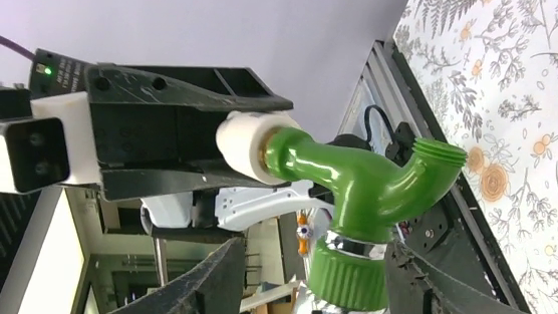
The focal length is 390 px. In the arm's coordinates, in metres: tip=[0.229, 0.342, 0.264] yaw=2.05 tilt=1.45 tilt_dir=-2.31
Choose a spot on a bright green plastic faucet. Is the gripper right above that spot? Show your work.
Bright green plastic faucet: pixel (377, 194)
Where the gripper would land: (358, 249)
Gap right in the picture ≈ 0.011 m
Gap up in the picture ≈ 0.020 m
Picture right, in the arm's axes = (cos(yaw), sin(yaw)) = (cos(2.05), sin(2.05)) = (-0.461, 0.887)
Picture up, in the arm's axes = (-sin(yaw), cos(yaw)) = (-0.887, -0.461)
Move = gap right × picture right + gap up × picture up = 0.011 × (-0.461, 0.887) + 0.020 × (-0.887, -0.461) = (-0.023, 0.001) m
Target = tip + move = (0.229, 0.342) + (-0.023, 0.001) = (0.206, 0.343) m
Distance to move = √((-0.023)² + 0.001²) = 0.023 m
Lined up (within 0.02 m)? 0.023 ≥ 0.02, so no
